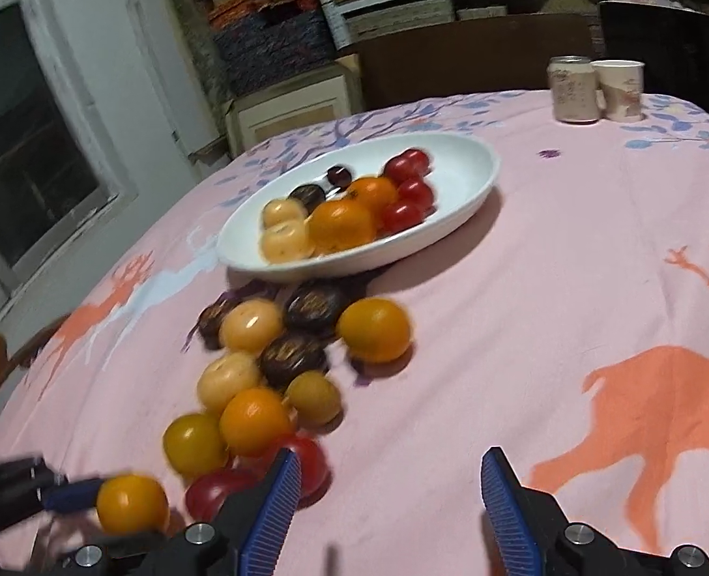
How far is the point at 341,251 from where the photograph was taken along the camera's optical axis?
275 mm

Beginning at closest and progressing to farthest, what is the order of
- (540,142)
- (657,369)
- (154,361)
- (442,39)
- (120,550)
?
1. (120,550)
2. (657,369)
3. (154,361)
4. (540,142)
5. (442,39)

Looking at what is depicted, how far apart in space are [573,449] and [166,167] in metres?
1.706

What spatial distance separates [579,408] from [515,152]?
334 millimetres

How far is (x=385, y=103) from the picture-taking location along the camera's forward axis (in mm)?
1394

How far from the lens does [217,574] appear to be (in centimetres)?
6.1

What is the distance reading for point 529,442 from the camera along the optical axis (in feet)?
0.486

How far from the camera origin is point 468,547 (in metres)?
0.122

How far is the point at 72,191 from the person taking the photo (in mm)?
1236

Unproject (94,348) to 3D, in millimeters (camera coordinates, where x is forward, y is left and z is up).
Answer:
(363, 280, -51)

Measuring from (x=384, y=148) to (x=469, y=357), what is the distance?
31.1 centimetres

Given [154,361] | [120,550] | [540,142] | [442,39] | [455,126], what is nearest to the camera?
[120,550]

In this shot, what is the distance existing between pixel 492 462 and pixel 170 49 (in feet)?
6.216

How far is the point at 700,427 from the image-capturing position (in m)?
0.119

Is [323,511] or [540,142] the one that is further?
[540,142]

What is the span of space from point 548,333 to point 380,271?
12.6cm

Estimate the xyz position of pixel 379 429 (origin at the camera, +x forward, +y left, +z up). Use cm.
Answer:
(18.4, -1.2, -6.7)

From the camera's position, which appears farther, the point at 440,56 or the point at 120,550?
the point at 440,56

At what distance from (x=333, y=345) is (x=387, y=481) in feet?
0.329

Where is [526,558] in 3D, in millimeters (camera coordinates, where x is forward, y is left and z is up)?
(63, -35, -55)

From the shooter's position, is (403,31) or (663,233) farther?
(403,31)

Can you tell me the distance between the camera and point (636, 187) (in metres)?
0.279

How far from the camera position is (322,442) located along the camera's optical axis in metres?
0.188
